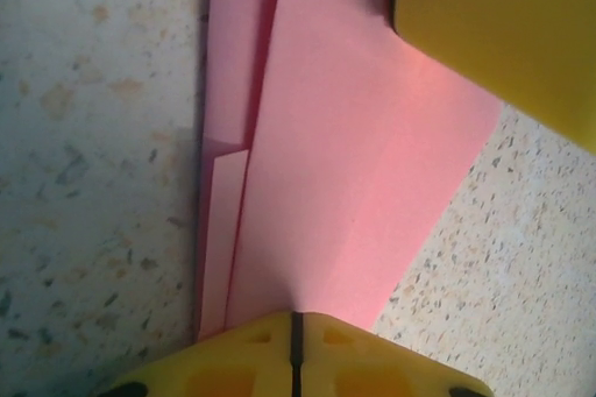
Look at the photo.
As seen by the hand camera, should the hand move up or down to line up on the pink paper at 369,132?
Answer:
Up
sideways offset the pink paper at 369,132 vs gripper
Answer:
0.6 inches to the right
Tell me the along-axis distance from the gripper's tips to the pink paper at 369,132.
Answer:
0.6 inches
